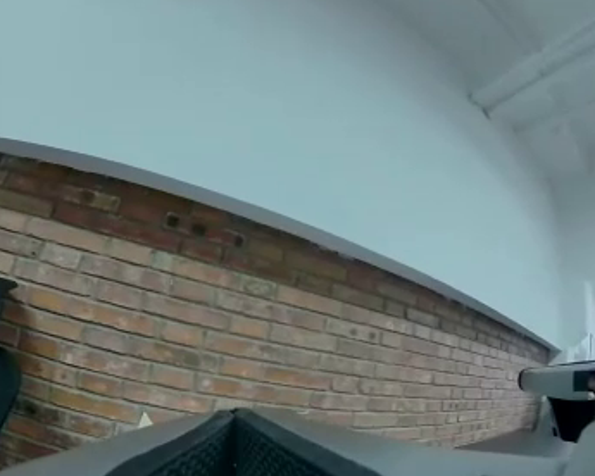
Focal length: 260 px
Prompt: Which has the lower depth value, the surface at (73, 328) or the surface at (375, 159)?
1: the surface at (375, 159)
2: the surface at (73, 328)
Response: 2: the surface at (73, 328)

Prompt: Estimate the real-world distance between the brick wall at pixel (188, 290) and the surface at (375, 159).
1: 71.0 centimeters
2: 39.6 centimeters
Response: 1: 71.0 centimeters

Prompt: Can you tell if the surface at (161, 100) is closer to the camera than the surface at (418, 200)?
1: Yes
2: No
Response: 1: Yes

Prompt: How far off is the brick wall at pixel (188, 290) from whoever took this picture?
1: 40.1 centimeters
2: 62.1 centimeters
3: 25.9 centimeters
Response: 2: 62.1 centimeters

